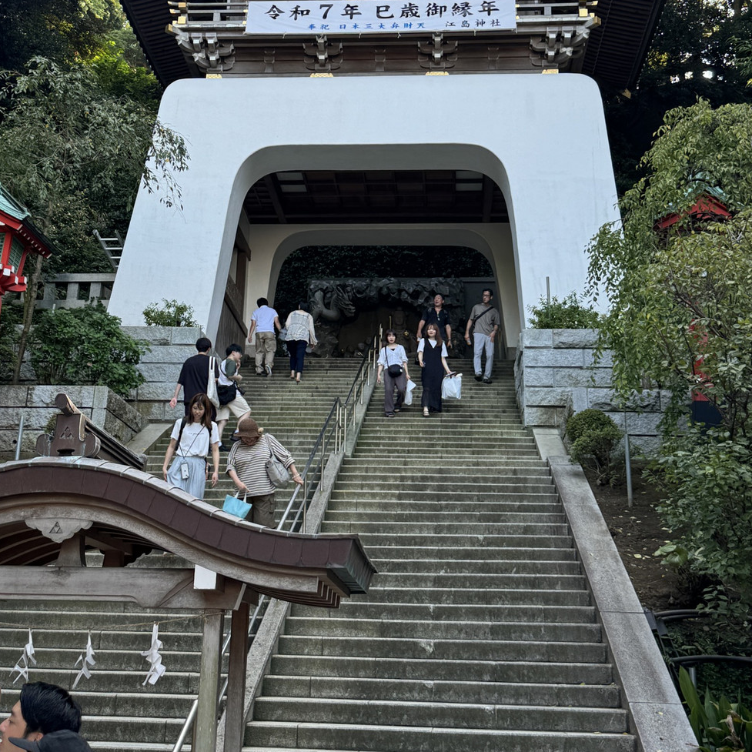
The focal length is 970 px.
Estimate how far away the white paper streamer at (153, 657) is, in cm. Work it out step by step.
Edges: (153, 624), (155, 683)
Real size ≈ 30.5 cm
Size in the image = √((155 − 153)² + (683 − 624)²) = 59 px
Distance = focal length × real size / size in the image = 970 × 30.5 / 59 = 501.4 cm
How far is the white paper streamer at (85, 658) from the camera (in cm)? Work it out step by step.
Edges: (90, 632), (74, 689)
Real size ≈ 30.7 cm
Size in the image = √((90 − 74)² + (689 − 632)²) = 59 px
Distance = focal length × real size / size in the image = 970 × 30.7 / 59 = 504.7 cm
